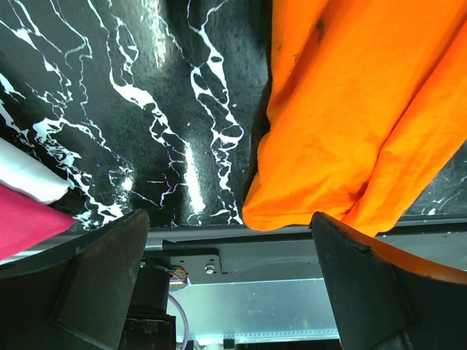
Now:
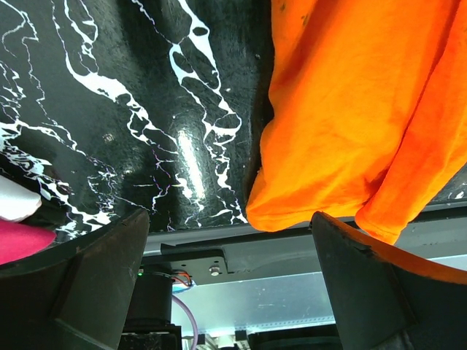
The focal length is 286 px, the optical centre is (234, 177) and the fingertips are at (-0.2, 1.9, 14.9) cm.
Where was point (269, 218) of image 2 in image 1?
[262, 219]
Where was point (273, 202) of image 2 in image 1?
[266, 204]
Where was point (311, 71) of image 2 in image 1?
[300, 96]
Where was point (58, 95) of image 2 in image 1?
[98, 100]
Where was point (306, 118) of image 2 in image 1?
[296, 132]
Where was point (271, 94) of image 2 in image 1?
[269, 111]
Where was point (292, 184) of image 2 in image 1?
[283, 188]
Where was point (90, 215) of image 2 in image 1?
[104, 206]
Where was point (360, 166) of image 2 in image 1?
[342, 177]
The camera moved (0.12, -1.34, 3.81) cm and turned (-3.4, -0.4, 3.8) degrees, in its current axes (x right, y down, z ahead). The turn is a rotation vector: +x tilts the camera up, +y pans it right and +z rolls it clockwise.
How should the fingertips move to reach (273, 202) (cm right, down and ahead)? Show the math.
Same point in image 1: (266, 204)
Lens distortion: small
Corrected for the turn = (266, 204) rotated by (3.4, 0.4, -3.8) degrees = (269, 185)
Disparity in y = 185 - 202 = -17 px
Pixels from centre = 185 - 177 = 8 px
Depth = (focal length * move down - pixels from centre * move ahead) / disparity = (286 * (-1.34) - 8 * 3.81) / (-17) = (-383.24 - 30.48) / (-17) = -413.72 / (-17) = 24.3 cm
Right of the camera = (x - centre x) * depth / focal length = (273 - 234) * 24.3 / 286 = 3.3 cm
Down from the camera = (y - centre y) * depth / focal length = (202 - 177) * 24.3 / 286 = 2.1 cm
Offset = (right, down, depth) - fingertips = (3.3, 2.1, 24.3) - (-0.2, 1.9, 14.9) = (3.5, 0.2, 9.4) cm
If I closed now, would that point be between the fingertips? no
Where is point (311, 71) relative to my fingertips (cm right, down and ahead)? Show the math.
Same point in image 1: (300, 96)
Lens distortion: small
Corrected for the turn = (300, 96) rotated by (3.4, 0.4, -3.8) degrees = (297, 73)
Disparity in x = 297 - 311 = -14 px
Pixels from centre = 297 - 234 = 63 px
Depth = (focal length * move right - pixels from centre * move ahead) / disparity = (286 * 0.12 - 63 * 3.81) / (-14) = (34.32 - 240.03) / (-14) = -205.71 / (-14) = 14.7 cm
Right of the camera = (x - centre x) * depth / focal length = (311 - 234) * 14.7 / 286 = 4.0 cm
Down from the camera = (y - centre y) * depth / focal length = (71 - 177) * 14.7 / 286 = -5.4 cm
Offset = (right, down, depth) - fingertips = (4.0, -5.4, 14.7) - (-0.2, 1.9, 14.9) = (4.2, -7.3, -0.2) cm
If I closed now, would that point be between the fingertips? no
